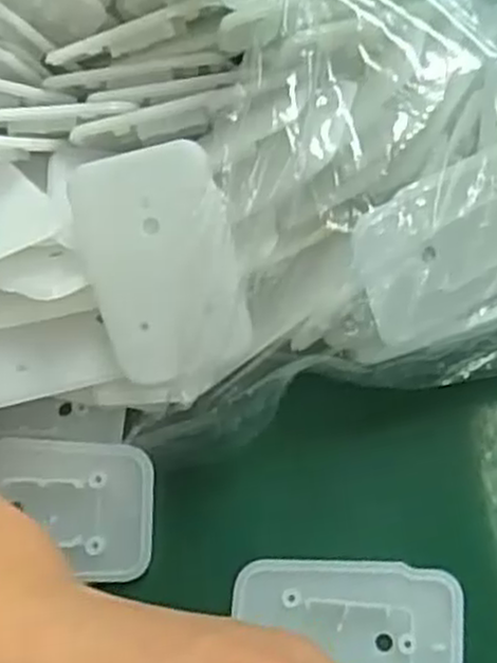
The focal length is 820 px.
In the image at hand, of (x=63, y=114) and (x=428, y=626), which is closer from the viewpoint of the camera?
(x=428, y=626)

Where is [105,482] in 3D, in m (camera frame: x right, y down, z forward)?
(-0.046, 0.049, 0.270)

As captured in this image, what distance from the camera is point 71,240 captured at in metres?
0.253

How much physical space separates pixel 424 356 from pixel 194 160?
91 mm

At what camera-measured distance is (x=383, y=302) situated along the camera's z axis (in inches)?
9.15

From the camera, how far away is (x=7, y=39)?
0.302 metres

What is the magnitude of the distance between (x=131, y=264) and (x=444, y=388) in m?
0.107

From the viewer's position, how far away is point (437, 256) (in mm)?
229

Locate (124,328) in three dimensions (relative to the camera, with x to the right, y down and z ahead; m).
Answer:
(-0.038, -0.001, 0.256)

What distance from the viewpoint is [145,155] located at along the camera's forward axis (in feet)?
0.815

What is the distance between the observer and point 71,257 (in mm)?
254

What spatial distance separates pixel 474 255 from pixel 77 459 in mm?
141

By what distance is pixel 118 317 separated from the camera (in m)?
0.256

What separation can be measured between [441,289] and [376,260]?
0.024m

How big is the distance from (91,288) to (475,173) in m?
0.119

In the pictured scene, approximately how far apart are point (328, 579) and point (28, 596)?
0.344 feet

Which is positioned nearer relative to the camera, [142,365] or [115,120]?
[142,365]

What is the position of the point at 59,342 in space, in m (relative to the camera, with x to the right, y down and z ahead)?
(-0.062, 0.003, 0.274)

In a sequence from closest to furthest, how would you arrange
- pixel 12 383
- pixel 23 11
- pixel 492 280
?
pixel 492 280 → pixel 12 383 → pixel 23 11

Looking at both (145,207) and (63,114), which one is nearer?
(145,207)

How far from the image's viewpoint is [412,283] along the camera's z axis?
0.231 m

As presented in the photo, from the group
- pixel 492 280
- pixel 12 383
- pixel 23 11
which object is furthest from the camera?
pixel 23 11

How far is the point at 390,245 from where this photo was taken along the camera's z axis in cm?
22.3
